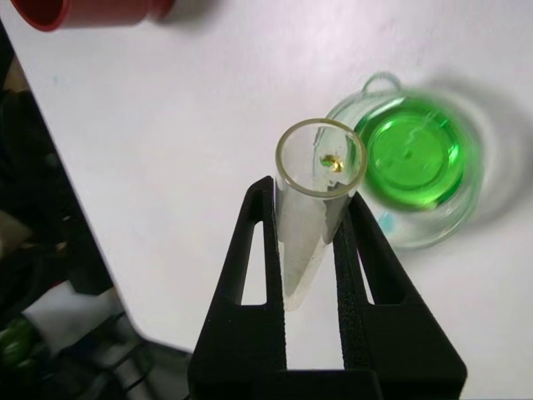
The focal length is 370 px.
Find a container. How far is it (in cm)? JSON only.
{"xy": [424, 236], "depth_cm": 23.8}
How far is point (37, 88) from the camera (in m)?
0.44
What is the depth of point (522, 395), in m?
0.24
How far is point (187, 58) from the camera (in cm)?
29.5
